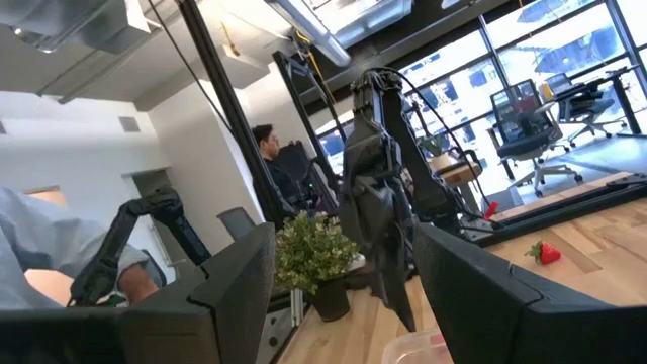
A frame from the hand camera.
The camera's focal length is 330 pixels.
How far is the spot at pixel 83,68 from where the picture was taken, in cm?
Close to 314.7 centimetres.

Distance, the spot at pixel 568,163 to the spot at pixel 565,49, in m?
About 1.365 metres.

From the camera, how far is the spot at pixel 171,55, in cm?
Close to 357.1 centimetres.

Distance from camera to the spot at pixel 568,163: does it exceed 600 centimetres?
No

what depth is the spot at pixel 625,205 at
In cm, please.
Somewhere near 61.3 centimetres.

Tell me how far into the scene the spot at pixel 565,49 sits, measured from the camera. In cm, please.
Around 389.0 centimetres.

